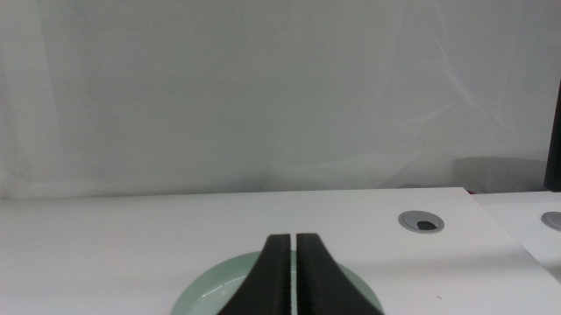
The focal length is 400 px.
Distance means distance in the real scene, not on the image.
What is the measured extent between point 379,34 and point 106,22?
0.367m

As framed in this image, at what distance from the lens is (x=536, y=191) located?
709 mm

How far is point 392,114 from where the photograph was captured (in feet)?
2.016

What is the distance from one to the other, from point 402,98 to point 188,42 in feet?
1.068

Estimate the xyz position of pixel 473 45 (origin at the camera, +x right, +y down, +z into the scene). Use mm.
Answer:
(286, -166, 591)

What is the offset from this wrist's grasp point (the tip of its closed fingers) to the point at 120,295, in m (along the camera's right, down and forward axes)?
(-0.166, 0.107, 0.278)

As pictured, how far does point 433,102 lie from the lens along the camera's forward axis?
61.8cm

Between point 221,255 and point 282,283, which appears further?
point 221,255

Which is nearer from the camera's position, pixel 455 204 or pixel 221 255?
pixel 221 255

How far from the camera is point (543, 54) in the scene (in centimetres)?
61.2

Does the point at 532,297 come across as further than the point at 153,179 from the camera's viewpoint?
No

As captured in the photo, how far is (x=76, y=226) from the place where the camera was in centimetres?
52.2

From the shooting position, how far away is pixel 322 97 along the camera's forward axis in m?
0.587

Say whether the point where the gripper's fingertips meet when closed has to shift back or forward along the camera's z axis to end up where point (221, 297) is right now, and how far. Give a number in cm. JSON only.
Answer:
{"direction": "forward", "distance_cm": 26.3}

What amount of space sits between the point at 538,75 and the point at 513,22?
4.05 inches

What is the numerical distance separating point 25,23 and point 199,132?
25.6 cm

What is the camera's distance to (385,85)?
594 mm

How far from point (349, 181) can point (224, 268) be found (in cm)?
30.1

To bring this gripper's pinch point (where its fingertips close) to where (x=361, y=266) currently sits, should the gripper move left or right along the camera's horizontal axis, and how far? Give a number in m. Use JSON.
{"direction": "right", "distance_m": 0.082}

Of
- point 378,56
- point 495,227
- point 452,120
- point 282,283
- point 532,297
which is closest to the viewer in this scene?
point 282,283

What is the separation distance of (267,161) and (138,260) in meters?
0.244

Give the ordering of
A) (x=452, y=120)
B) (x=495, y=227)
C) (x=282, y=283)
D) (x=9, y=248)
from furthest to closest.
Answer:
1. (x=452, y=120)
2. (x=495, y=227)
3. (x=9, y=248)
4. (x=282, y=283)

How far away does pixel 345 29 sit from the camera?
21.78 inches

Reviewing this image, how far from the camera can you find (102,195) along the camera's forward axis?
0.605 m

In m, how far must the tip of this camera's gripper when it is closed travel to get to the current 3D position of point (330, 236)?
0.384

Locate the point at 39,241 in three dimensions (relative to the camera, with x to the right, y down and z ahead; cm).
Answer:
(-29.6, 10.5, 48.9)

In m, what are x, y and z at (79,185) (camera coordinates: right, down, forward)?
(-0.301, 0.044, 0.597)
